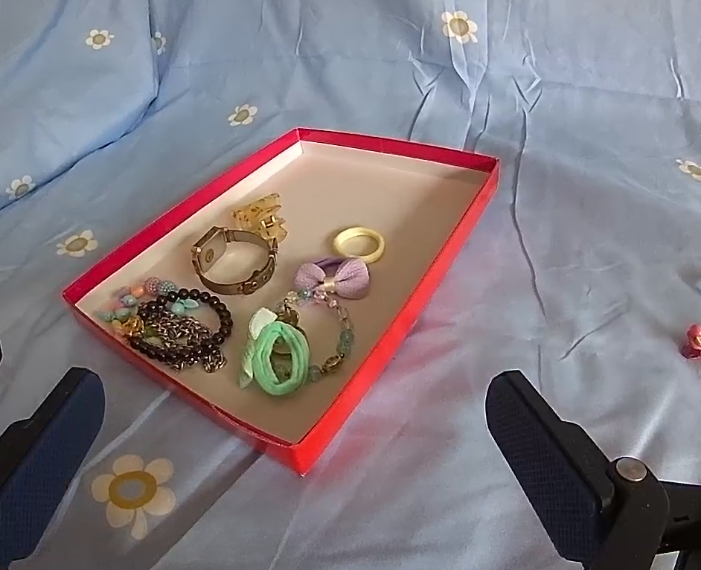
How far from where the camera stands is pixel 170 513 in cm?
17.9

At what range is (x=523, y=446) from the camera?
0.302 feet

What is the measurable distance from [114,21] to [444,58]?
1.974ft

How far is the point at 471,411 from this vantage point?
0.21 metres

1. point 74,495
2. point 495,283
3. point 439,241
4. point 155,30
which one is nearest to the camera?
point 74,495

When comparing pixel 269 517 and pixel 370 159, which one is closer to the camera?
pixel 269 517

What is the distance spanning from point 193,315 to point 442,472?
18.5 cm

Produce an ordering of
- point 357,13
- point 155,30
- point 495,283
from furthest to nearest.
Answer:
point 155,30 → point 357,13 → point 495,283

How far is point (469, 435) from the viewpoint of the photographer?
203mm

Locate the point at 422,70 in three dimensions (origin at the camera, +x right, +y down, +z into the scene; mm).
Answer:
(95, -262, 520)

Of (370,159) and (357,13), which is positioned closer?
(370,159)

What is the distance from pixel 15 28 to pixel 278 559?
851mm

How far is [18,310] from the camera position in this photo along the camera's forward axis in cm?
33.0

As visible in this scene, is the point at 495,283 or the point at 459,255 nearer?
the point at 495,283

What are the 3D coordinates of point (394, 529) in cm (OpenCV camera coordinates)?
(2.0, 10.0, 16.9)

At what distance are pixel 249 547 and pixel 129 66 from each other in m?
0.78

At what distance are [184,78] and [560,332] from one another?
2.325ft

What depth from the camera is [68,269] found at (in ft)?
1.23

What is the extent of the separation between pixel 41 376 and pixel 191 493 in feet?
0.52

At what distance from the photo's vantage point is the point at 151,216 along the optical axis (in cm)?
43.2

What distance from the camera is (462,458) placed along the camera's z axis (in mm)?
194

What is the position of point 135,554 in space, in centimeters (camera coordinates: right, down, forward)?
(-8.9, 12.2, 15.9)

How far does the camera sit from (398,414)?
219 mm
